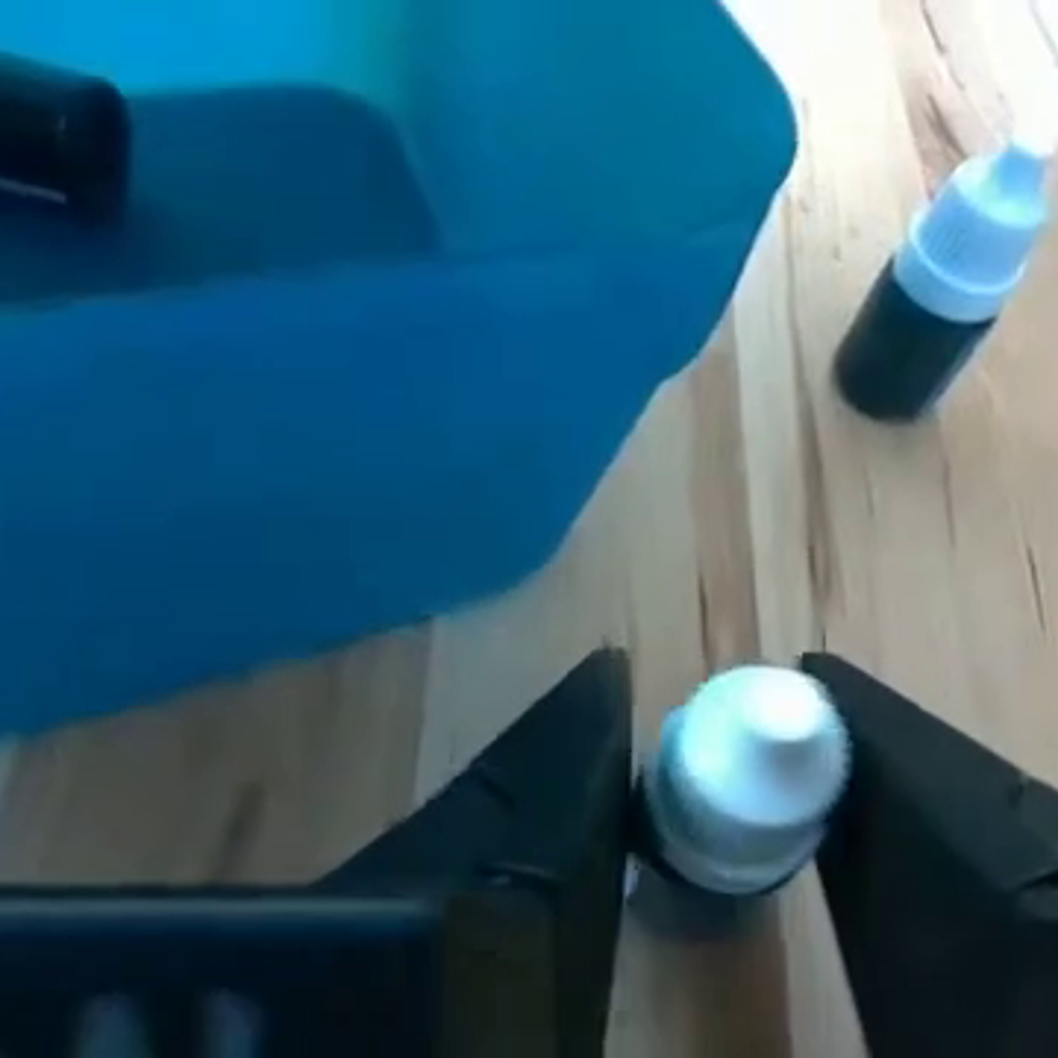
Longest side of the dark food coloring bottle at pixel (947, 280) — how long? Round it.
2 inches, roughly.
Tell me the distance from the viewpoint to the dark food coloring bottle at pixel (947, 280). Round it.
Depth: 5 inches.
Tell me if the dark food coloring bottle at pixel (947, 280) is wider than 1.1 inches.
no
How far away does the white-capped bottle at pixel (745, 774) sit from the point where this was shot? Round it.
Close to 3 inches.
